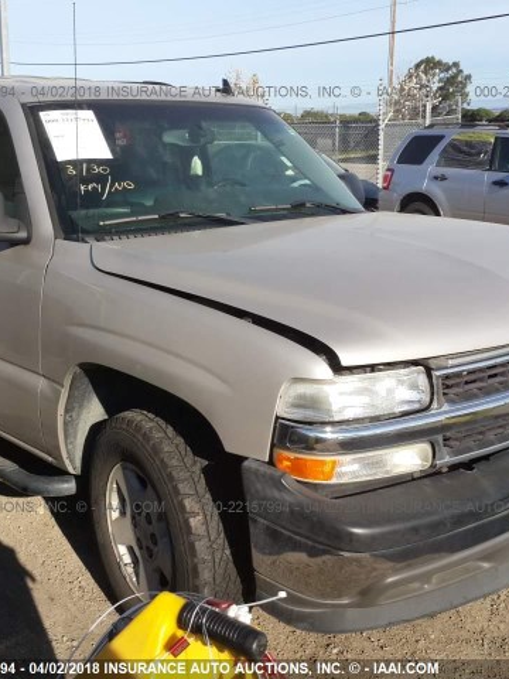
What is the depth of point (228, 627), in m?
1.724
